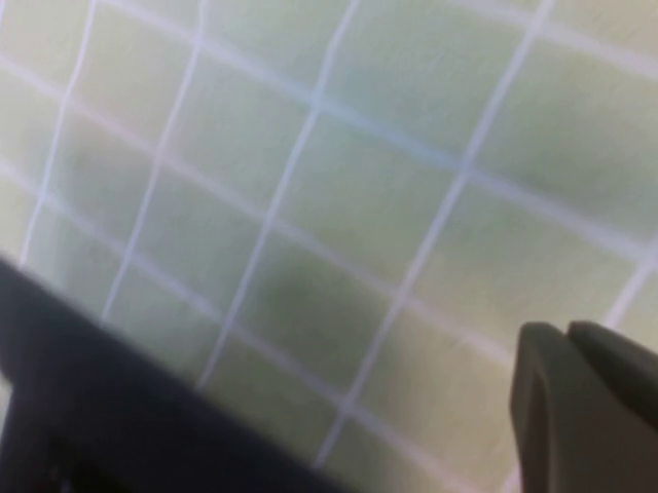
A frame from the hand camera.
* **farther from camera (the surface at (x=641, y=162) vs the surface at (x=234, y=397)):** The surface at (x=234, y=397).
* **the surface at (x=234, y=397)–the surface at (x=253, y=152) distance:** 9.1 centimetres.
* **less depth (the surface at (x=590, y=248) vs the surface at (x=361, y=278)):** The surface at (x=590, y=248).
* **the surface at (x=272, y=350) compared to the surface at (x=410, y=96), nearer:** The surface at (x=410, y=96).
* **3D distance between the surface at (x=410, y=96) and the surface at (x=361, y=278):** 5.9 centimetres.
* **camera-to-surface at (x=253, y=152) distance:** 21.9 centimetres.
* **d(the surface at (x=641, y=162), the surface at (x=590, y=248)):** 2.5 centimetres.
